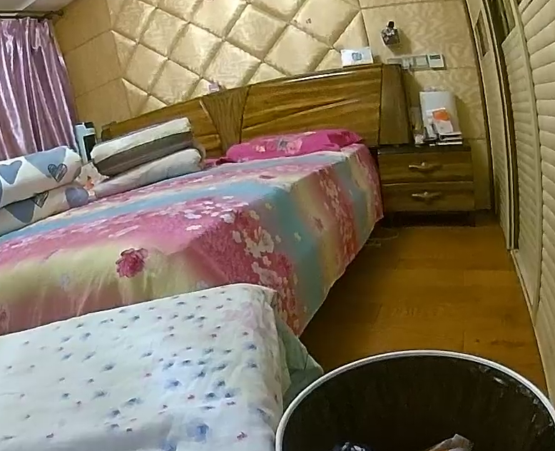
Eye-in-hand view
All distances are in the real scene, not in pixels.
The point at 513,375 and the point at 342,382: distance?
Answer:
roughly 0.14 meters
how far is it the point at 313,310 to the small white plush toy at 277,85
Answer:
I'd need a view that shows the small white plush toy, and this one doesn't.
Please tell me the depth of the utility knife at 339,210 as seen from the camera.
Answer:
I can't see the utility knife here.
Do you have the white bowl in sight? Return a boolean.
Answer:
false
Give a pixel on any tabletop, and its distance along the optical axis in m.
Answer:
118,418, 0.29 meters
